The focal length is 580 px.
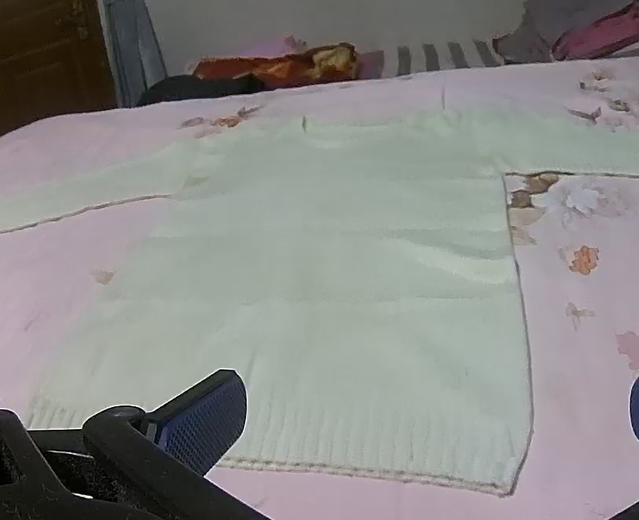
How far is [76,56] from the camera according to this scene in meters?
2.327

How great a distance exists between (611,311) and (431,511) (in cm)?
19.7

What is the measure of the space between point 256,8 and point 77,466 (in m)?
2.394

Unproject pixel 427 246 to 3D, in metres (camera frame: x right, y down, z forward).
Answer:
(0.091, -0.011, 0.481)

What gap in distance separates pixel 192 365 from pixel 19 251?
1.167 feet

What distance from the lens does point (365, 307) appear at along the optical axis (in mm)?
428

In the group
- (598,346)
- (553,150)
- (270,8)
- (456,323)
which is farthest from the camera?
(270,8)

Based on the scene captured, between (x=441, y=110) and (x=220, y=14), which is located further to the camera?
(x=220, y=14)

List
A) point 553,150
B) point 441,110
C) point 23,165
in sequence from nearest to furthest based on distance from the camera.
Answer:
point 553,150 → point 441,110 → point 23,165

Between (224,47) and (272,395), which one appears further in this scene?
(224,47)

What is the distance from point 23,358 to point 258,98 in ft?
2.020

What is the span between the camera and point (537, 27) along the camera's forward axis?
175.8cm

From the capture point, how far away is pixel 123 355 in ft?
1.419

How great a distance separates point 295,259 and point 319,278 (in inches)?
1.59

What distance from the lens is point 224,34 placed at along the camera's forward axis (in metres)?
2.286

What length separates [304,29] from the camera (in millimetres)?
2242

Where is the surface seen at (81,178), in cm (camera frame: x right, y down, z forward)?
(-34.1, -11.0, 76.7)

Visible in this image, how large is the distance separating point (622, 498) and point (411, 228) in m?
0.310

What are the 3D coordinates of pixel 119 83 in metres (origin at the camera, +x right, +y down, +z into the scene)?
(-0.860, -0.715, 2.252)

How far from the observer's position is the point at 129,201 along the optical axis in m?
0.680

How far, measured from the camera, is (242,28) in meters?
2.265

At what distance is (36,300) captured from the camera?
0.527 m

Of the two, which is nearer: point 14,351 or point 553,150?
point 14,351
